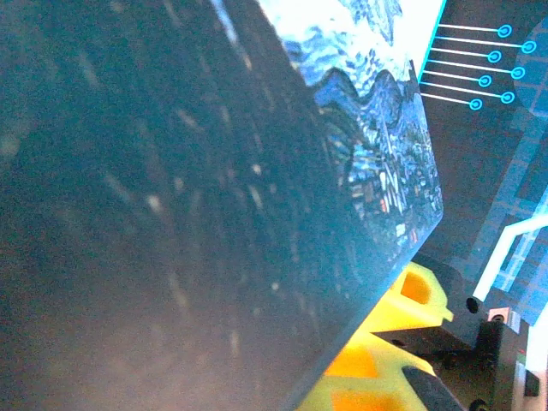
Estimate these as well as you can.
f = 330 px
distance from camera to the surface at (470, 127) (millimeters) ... 550
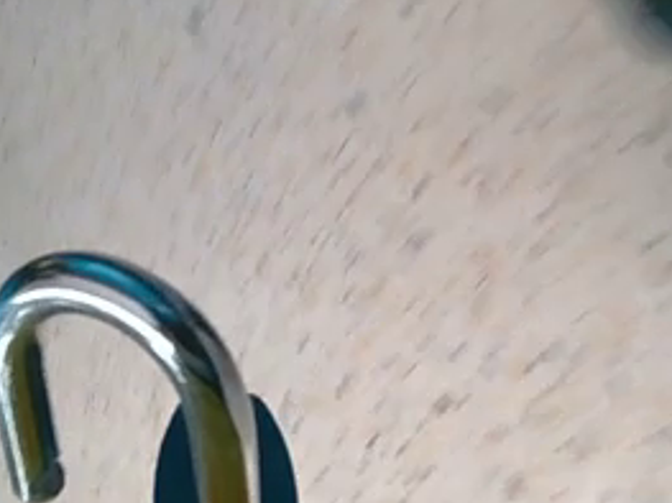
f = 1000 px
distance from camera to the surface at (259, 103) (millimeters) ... 269
